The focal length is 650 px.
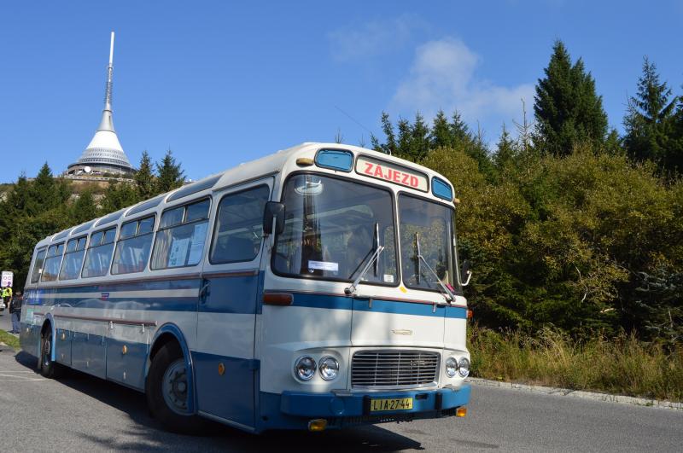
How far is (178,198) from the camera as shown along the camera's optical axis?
8.38 m

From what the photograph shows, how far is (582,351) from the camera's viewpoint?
1536 cm

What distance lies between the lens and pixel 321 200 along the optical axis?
20.2 ft

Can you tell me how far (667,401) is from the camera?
1075 cm

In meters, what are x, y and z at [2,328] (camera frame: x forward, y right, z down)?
(28.36, -14.87, 4.45)

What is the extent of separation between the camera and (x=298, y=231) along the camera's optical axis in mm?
5977

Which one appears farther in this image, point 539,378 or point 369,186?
point 539,378

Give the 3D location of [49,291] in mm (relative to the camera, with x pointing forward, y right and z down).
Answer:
(13531, -6097, 1357)

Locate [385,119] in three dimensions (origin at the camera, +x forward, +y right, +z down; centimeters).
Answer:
(3866, 263, -643)

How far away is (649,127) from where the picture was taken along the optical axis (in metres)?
42.7

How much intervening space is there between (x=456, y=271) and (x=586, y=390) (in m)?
6.19

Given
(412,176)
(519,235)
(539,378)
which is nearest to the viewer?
(412,176)

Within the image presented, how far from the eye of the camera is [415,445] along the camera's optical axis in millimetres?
7152

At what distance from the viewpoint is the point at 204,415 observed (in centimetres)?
666

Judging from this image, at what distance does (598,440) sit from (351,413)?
12.4 feet

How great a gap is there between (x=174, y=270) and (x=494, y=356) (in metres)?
9.17

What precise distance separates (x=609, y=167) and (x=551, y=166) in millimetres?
2293

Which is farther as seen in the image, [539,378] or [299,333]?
[539,378]

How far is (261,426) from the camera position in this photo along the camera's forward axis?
5746 mm

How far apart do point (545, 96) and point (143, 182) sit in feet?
108

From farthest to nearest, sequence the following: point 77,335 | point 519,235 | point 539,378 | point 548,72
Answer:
point 548,72, point 519,235, point 539,378, point 77,335

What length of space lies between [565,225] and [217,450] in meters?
15.4

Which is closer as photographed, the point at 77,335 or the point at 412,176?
the point at 412,176
